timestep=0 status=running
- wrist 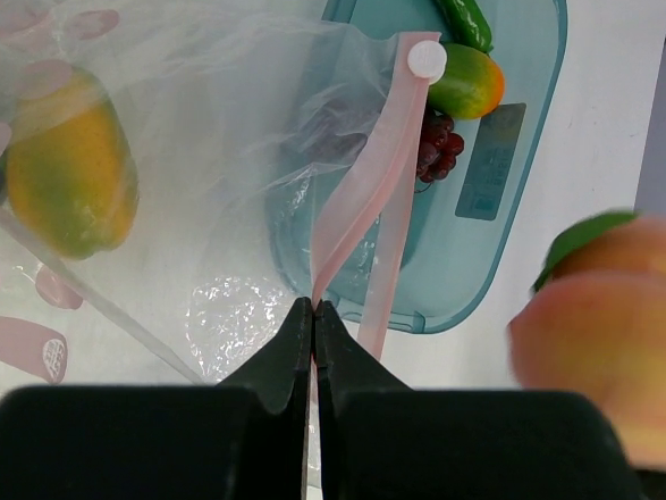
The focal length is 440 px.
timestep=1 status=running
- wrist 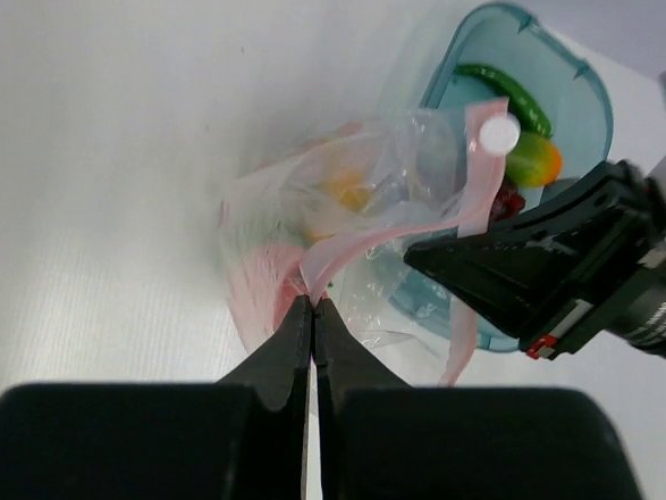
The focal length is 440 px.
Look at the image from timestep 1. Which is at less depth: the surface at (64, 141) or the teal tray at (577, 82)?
the surface at (64, 141)
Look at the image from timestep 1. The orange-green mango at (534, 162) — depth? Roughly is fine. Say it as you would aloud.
five hundred thirty-two millimetres
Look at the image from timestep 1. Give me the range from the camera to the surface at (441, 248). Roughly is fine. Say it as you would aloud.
two hundred sixty-nine millimetres
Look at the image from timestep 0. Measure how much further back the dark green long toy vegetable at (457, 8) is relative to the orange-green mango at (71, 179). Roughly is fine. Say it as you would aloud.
one hundred forty-nine millimetres
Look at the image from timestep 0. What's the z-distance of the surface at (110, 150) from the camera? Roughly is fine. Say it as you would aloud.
three hundred millimetres
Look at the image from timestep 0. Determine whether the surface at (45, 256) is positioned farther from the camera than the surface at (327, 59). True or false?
false
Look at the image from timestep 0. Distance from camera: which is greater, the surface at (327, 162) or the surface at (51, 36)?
the surface at (327, 162)
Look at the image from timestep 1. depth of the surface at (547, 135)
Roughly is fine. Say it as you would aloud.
five hundred seventy-five millimetres
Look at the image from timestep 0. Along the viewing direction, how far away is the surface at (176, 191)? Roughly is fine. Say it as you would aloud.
three hundred forty-five millimetres
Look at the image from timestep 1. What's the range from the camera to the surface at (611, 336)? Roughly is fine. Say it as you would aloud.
six hundred sixty-eight millimetres
